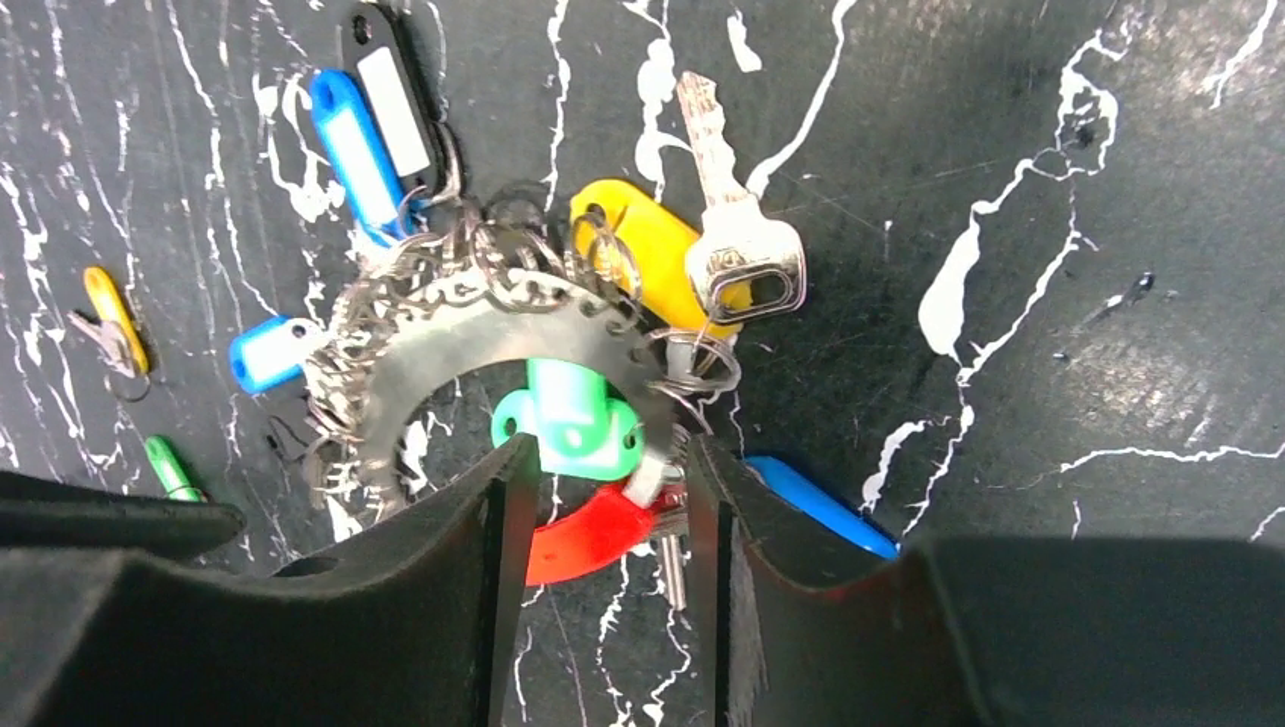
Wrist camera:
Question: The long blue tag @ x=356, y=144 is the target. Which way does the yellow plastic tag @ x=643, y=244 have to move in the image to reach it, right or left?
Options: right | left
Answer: left

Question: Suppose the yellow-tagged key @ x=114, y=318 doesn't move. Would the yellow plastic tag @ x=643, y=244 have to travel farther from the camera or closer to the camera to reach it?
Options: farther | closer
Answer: farther

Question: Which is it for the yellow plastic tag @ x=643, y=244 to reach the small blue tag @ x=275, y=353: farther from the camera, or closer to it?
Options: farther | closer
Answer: farther

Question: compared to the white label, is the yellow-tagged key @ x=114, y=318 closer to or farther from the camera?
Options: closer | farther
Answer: farther

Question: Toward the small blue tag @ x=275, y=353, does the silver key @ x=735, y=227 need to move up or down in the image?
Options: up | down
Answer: down

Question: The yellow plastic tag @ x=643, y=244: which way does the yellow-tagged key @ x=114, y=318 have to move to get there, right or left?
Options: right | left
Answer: right

